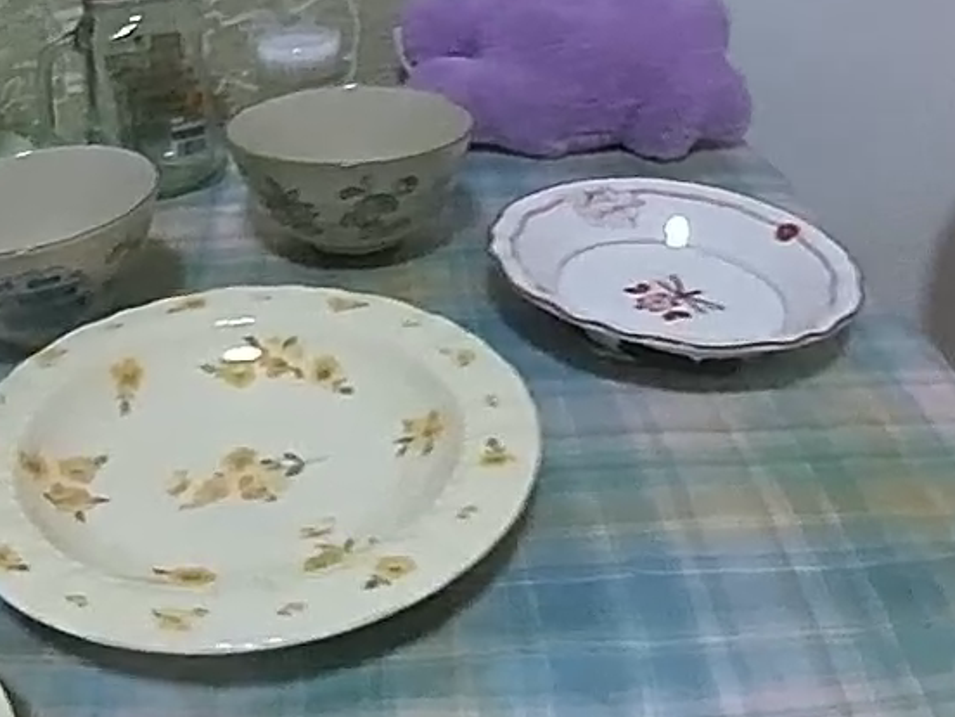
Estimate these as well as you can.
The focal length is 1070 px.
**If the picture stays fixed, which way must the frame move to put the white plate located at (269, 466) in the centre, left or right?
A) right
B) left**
B

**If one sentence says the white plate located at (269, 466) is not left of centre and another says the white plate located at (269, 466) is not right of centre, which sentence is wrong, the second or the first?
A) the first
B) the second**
A

